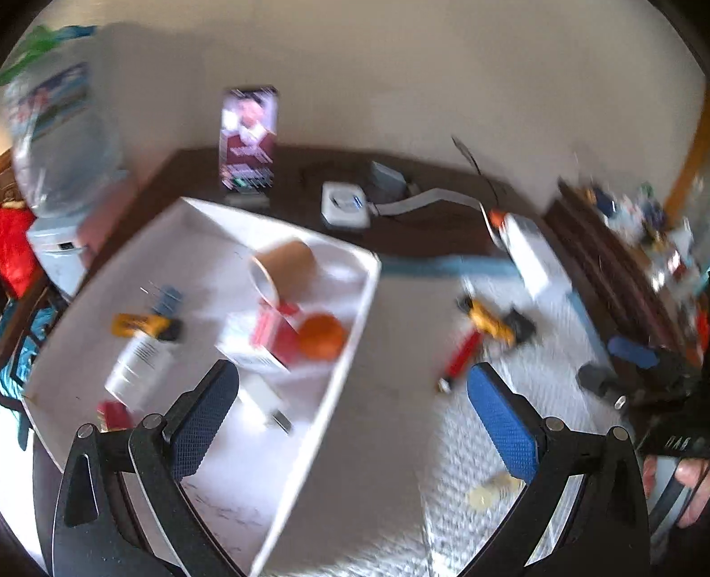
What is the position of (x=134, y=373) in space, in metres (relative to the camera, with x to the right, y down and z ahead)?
(-0.166, 0.064, 0.152)

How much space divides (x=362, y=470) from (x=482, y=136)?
2.420 ft

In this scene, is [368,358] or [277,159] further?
[277,159]

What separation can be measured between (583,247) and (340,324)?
81.7 centimetres

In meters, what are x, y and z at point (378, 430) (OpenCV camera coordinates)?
(0.018, 0.111, 0.196)

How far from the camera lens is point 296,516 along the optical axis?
0.462 feet

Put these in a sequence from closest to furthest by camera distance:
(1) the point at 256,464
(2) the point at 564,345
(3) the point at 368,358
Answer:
(1) the point at 256,464 → (3) the point at 368,358 → (2) the point at 564,345

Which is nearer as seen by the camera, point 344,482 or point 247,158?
point 344,482

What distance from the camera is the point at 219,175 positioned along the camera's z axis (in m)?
0.410

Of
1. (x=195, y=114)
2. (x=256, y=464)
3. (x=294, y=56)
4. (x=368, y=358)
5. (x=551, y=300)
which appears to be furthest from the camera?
(x=195, y=114)

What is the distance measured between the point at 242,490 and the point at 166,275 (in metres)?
0.226

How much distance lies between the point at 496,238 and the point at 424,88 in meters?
0.377

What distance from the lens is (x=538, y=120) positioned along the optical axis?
52.8cm

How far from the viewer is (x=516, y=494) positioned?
0.532ft

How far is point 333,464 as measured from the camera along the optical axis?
17.3 centimetres

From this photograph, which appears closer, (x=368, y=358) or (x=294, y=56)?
(x=368, y=358)

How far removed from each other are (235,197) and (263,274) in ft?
0.553

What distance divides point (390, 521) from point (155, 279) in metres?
0.315

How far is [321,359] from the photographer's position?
21.6cm

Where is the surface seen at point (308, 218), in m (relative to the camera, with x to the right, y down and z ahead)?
(-0.061, -0.093, 0.355)

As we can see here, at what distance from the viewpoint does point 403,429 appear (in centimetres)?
19.9

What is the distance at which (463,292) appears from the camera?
31.6cm

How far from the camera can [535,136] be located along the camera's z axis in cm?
56.7
